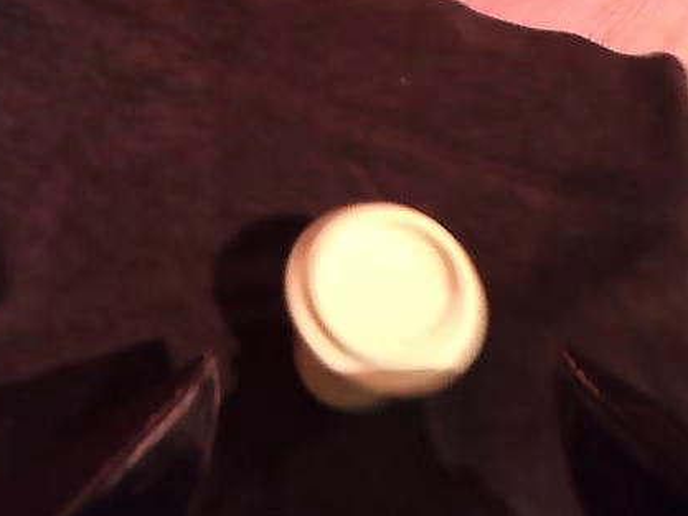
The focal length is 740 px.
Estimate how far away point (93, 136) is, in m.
0.18
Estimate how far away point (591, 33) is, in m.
1.36
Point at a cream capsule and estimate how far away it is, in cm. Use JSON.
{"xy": [386, 302], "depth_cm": 13.2}
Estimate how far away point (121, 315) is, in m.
0.16
